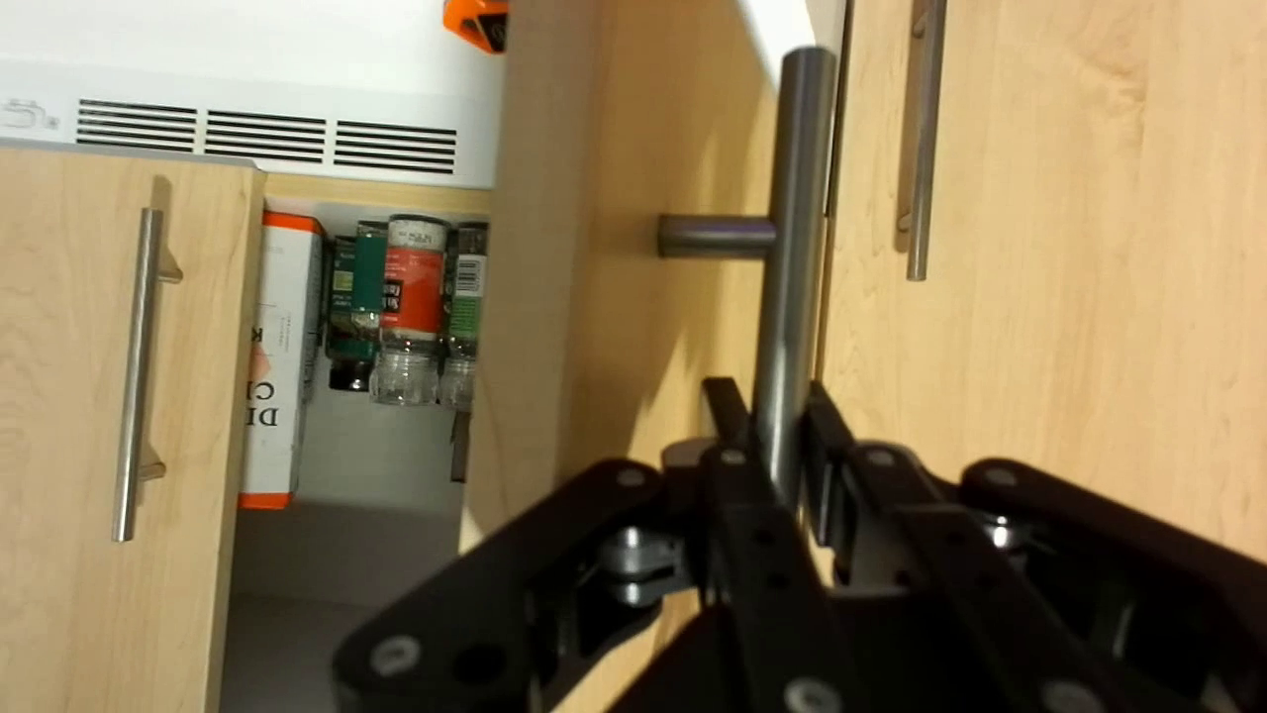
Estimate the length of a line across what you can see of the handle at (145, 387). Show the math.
Physical span ≈ 20.4 cm
Endpoints: (133, 535), (161, 211)
Apparent span = √((161 − 133)² + (535 − 211)²) = 325 px
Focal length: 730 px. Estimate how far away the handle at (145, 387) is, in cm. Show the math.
Distance from the camera = focal length × physical span / apparent span = 730 × 20.4 / 325 = 45.8 cm
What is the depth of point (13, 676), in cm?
47.8
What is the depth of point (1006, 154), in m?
0.470
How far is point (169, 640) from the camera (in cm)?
47.8
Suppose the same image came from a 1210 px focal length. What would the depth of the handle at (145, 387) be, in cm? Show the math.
Distance from the camera = focal length × physical span / apparent span = 1210 × 20.4 / 325 = 76.0 cm
